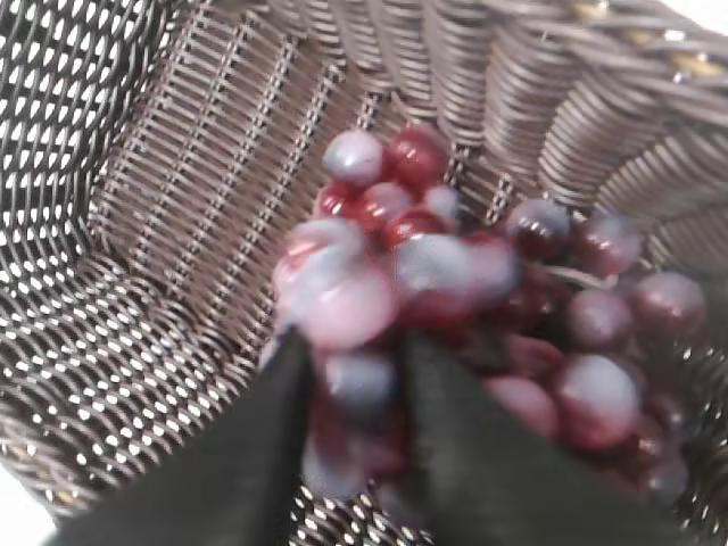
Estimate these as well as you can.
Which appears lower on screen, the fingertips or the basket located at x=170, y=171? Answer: the fingertips
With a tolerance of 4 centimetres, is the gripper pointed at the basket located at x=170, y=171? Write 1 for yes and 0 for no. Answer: 0
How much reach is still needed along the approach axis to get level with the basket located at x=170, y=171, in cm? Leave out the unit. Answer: 17.5
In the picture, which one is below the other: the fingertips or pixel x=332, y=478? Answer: pixel x=332, y=478
